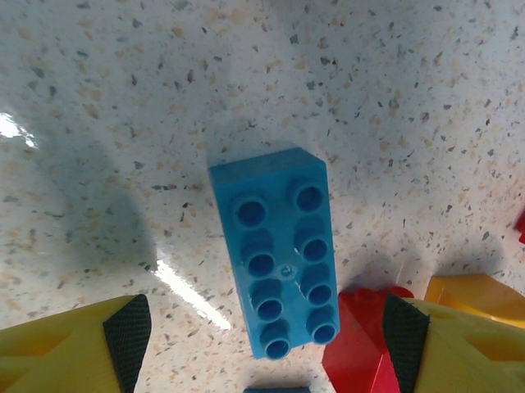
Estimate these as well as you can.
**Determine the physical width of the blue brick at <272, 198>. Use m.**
I'd put it at 0.029 metres.

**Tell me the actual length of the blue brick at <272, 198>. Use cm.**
About 6.5 centimetres, I think.

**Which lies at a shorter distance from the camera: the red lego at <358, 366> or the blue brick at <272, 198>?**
The blue brick is nearer the lens.

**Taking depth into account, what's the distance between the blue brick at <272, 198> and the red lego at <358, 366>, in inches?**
Straight line: 2.9 inches.

